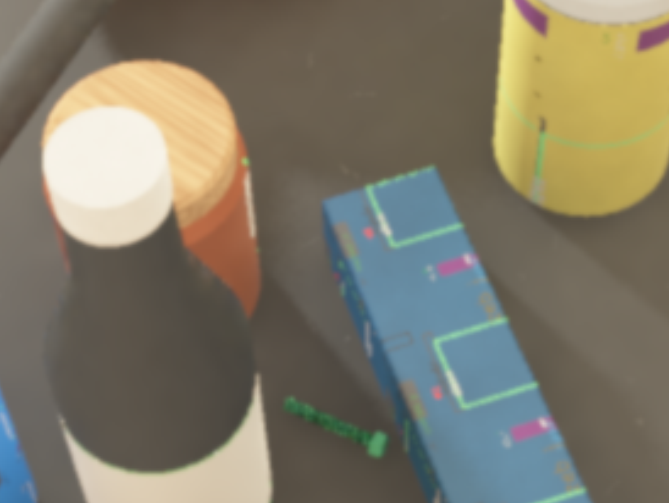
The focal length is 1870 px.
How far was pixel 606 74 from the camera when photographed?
2.087 ft

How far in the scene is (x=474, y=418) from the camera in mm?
630

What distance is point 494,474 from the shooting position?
619 millimetres

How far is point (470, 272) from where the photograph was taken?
0.661 m

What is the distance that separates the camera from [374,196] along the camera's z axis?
67.9 cm

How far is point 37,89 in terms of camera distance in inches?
27.06

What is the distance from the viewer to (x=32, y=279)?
70.6 cm

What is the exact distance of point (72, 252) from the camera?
472mm
